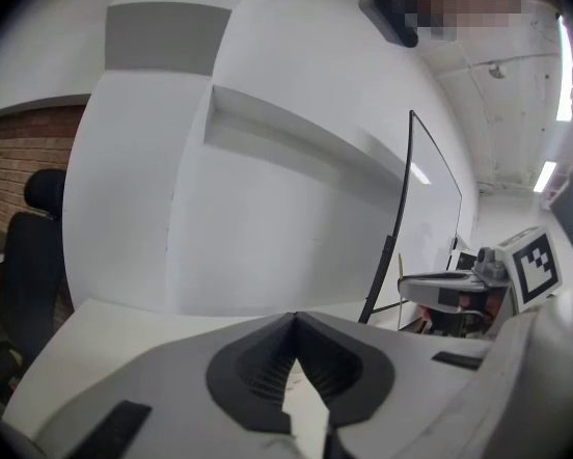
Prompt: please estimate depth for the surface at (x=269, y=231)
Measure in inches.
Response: The camera sees the surface at (x=269, y=231) at a depth of 25.9 inches.

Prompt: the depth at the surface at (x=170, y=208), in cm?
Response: Relative to the camera, the surface at (x=170, y=208) sits at a depth of 34.3 centimeters.

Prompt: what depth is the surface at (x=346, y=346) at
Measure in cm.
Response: Looking through the camera, the surface at (x=346, y=346) is about 5.9 centimeters away.

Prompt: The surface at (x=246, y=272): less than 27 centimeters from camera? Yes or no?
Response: No.

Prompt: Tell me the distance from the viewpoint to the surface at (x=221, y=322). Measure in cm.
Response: Looking through the camera, the surface at (x=221, y=322) is about 43.0 centimeters away.

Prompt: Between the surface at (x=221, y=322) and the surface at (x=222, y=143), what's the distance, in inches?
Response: The actual distance between the surface at (x=221, y=322) and the surface at (x=222, y=143) is close to 24.7 inches.

